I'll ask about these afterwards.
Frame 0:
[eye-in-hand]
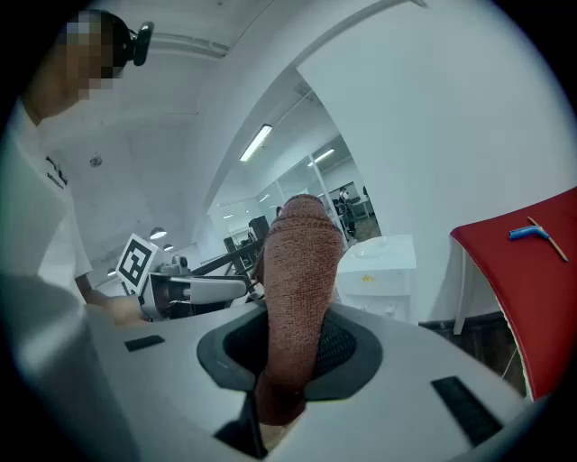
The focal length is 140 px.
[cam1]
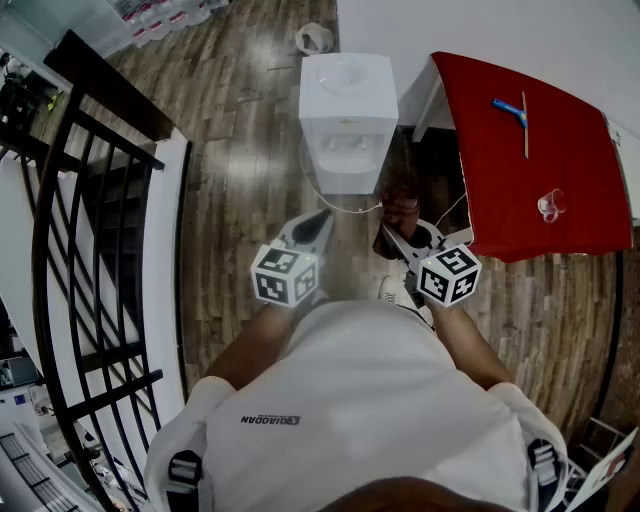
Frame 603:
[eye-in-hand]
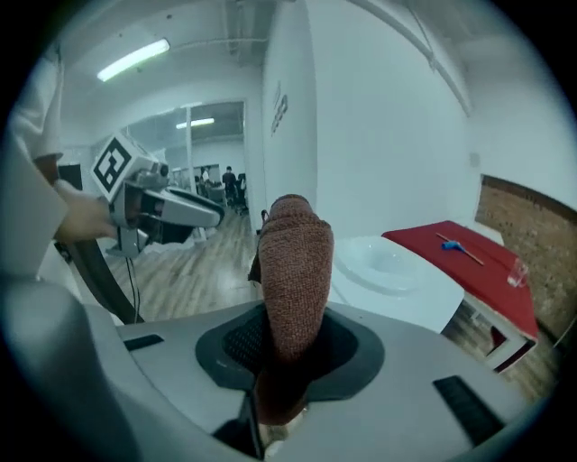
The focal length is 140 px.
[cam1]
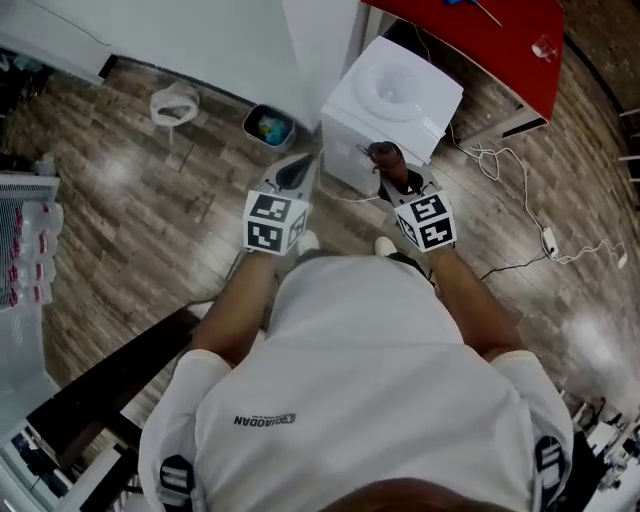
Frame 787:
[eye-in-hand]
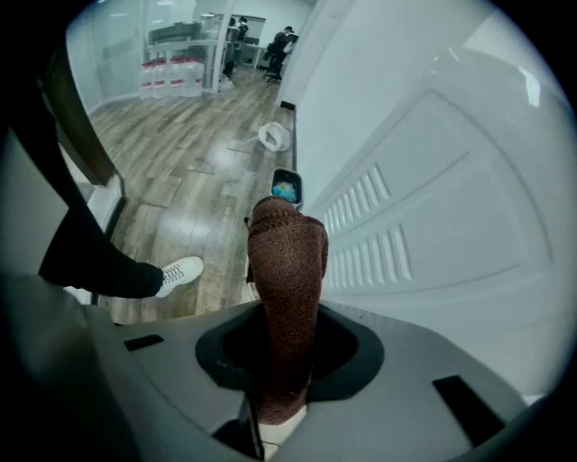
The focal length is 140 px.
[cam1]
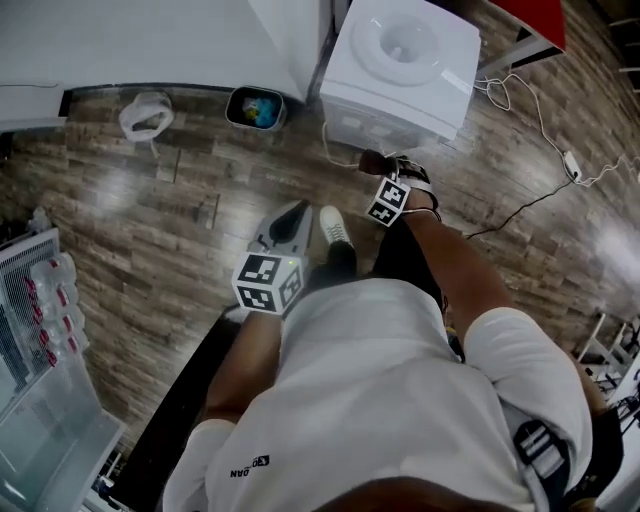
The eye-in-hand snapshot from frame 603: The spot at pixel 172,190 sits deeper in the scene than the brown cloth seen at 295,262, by 4 inches.
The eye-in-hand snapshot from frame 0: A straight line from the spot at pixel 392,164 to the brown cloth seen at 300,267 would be 32 inches long.
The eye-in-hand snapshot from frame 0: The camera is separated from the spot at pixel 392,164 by 22 inches.
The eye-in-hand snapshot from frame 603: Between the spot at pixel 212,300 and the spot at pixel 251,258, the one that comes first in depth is the spot at pixel 212,300.
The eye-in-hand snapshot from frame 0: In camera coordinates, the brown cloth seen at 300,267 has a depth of 3 inches.
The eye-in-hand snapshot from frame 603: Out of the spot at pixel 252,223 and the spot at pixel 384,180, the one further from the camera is the spot at pixel 252,223.
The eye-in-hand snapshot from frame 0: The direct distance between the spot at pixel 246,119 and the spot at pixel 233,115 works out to 9 inches.
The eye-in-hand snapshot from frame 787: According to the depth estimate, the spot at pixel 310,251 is 3 inches from the camera.
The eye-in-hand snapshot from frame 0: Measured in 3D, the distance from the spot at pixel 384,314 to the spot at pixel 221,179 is 97 inches.
